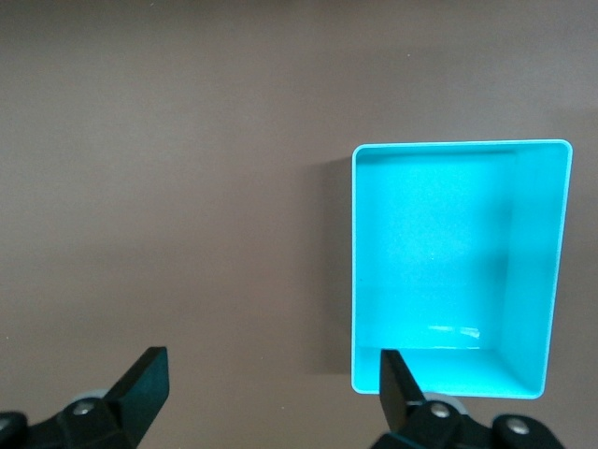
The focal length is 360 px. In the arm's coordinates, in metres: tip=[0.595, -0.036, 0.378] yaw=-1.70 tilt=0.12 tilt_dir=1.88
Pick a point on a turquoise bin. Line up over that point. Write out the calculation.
Turquoise bin: pixel (460, 220)
Spot straight below the gripper: (318, 223)
Gap right in the picture ≈ 0.202 m
Gap up in the picture ≈ 0.006 m
Picture right, in the arm's axes = (cos(yaw), sin(yaw)) = (cos(-1.70), sin(-1.70)) = (-0.129, -0.992)
Picture up, in the arm's axes = (-sin(yaw), cos(yaw)) = (0.992, -0.129)
Move = gap right × picture right + gap up × picture up = 0.202 × (-0.129, -0.992) + 0.006 × (0.992, -0.129) = (-0.020, -0.201) m
New position = tip + move = (0.595, -0.036) + (-0.020, -0.201) = (0.575, -0.237) m
Length of the move = √((-0.020)² + (-0.201)²) = 0.202 m
Lined up to begin with (within 0.02 m)? 0.202 ≥ 0.02, so no
